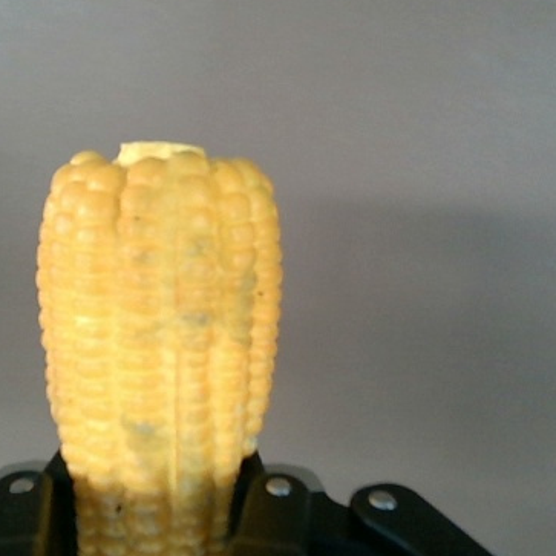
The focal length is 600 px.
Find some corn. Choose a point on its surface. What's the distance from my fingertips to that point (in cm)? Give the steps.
Where the fingertips would meet: at (168, 440), depth ~ 16.4 cm
Corn: at (161, 256), depth ~ 10.9 cm
Forward = object depth - fingertip depth = 10.9 - 16.4 = -5.5 cm
Right of the fingertips ~ 0.2 cm
Down from the fingertips ~ -5.4 cm
Straight-line distance = sqrt(forward**2 + right**2 + down**2) = sqrt((-5.5)**2 + 0.2**2 + (-5.4)**2) = 7.7 cm
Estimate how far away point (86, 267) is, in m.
0.109
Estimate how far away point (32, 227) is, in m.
0.383
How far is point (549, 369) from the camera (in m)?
0.380
